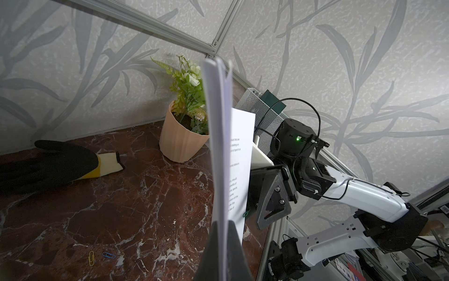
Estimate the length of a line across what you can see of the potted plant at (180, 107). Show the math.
Actual size ~ 32.9 cm
Edges: (177, 70), (186, 160)
Size in pixels = sqrt((186 - 177)**2 + (160 - 70)**2) = 90 px
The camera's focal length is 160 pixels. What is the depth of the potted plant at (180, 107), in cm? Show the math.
Depth = focal length * actual size / size in pixels = 160 * 32.9 / 90 = 58.5 cm
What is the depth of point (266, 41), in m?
0.69
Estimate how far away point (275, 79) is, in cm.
71.3
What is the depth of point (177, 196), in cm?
56.5
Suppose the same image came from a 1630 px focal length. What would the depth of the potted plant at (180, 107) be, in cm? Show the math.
Depth = focal length * actual size / size in pixels = 1630 * 32.9 / 90 = 595.9 cm
